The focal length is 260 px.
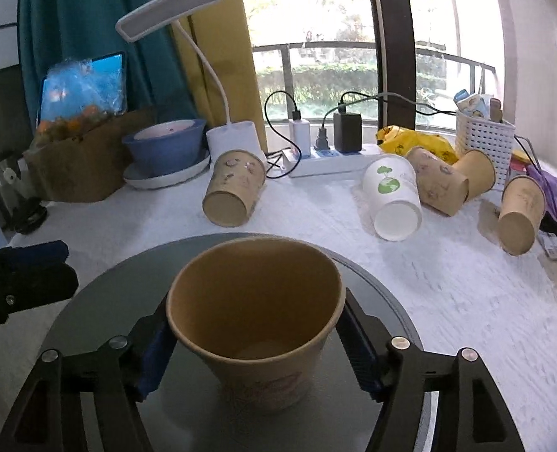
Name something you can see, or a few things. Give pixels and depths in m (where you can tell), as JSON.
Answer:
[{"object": "brown paper cup", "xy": [258, 317], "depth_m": 0.143}, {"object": "round grey glass plate", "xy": [383, 296]}, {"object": "white cup", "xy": [394, 197], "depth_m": 0.227}, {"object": "blue bowl", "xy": [166, 146], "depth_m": 0.377}]

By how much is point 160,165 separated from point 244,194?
8.49 inches

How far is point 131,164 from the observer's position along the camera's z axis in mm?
455

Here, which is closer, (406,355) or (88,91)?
(406,355)

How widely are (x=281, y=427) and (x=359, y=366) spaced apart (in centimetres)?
7.7

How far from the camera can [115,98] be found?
1.349 ft

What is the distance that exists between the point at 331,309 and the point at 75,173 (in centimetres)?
47.8

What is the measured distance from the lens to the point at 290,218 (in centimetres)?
30.5

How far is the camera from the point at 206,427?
11.3 centimetres

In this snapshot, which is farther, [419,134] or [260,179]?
[419,134]

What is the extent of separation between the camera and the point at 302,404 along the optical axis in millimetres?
126

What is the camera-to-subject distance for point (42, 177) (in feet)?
1.23

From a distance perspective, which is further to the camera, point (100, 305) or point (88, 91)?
point (88, 91)

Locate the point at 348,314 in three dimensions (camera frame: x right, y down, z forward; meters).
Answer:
(0.028, 0.034, 0.094)

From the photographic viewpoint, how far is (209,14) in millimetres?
319

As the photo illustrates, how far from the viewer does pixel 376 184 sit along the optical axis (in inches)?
10.00

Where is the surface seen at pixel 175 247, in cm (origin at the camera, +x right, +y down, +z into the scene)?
(-11.2, 2.4, 26.5)

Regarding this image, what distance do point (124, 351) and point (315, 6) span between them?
1.86m
